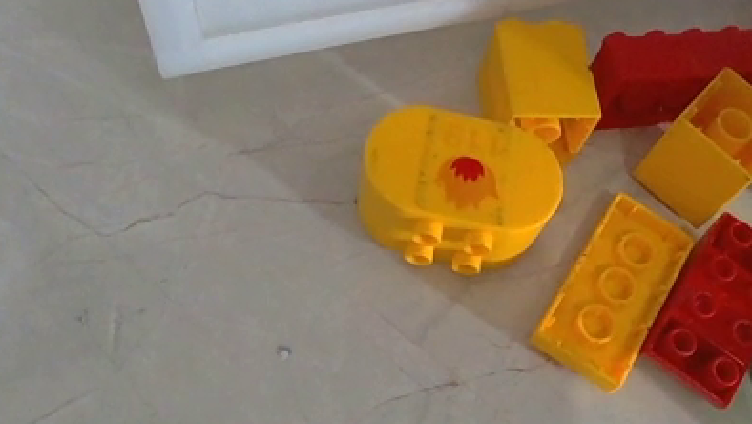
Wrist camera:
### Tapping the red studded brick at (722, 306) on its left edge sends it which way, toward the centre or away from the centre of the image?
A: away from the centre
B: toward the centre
A

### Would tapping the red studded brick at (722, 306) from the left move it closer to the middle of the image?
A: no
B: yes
A

